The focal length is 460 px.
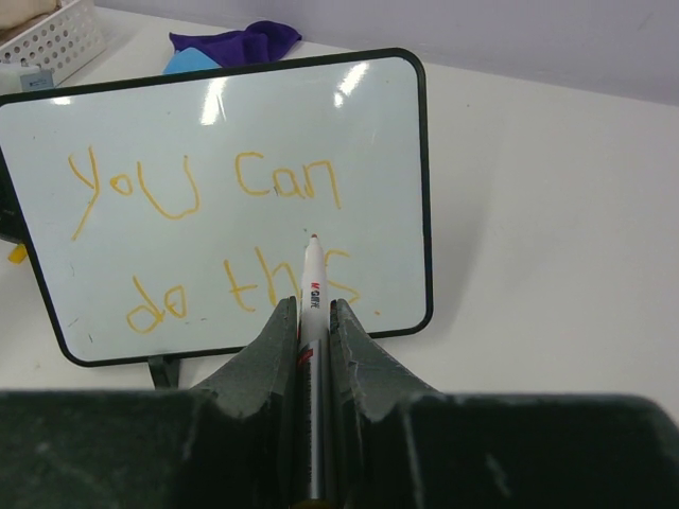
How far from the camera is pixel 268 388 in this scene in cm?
7.7

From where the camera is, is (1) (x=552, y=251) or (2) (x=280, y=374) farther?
(1) (x=552, y=251)

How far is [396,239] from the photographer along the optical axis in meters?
0.339

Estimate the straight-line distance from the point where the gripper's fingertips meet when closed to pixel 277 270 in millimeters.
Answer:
197

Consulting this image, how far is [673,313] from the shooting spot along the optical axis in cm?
41.1

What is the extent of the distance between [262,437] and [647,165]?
23.44 inches

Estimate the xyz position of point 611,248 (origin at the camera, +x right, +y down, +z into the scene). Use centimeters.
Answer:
(26.3, -0.6, 45.2)

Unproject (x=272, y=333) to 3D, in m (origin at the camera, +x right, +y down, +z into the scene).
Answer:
(-0.016, 0.019, 0.110)

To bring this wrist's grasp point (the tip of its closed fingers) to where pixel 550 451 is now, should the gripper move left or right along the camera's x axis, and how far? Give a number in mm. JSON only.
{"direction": "right", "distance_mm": 22}

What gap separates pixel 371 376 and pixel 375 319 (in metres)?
0.277

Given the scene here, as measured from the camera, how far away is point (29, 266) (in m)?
0.445

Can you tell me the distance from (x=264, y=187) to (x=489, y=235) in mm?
247

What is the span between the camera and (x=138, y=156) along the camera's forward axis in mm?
312

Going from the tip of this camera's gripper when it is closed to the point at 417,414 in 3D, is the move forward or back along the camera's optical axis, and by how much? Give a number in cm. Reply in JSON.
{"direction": "back", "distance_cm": 11.4}

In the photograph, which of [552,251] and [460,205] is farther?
[460,205]

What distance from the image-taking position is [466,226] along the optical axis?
1.543ft

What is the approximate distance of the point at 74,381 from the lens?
1.234 feet

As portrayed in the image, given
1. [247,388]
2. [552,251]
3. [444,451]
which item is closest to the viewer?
[444,451]

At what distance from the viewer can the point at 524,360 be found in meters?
0.385

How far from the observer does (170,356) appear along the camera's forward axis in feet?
1.182

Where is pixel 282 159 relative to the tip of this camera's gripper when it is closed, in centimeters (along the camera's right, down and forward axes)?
(-3.2, -8.3, 16.8)

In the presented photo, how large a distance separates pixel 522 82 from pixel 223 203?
18.70 inches

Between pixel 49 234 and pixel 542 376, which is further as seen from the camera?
pixel 542 376

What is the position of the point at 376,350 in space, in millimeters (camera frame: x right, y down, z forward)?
(8, 21, 100)

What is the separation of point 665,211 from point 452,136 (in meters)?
0.234

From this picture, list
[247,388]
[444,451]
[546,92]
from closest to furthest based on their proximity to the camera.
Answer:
[444,451] → [247,388] → [546,92]

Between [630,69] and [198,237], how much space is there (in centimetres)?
57.5
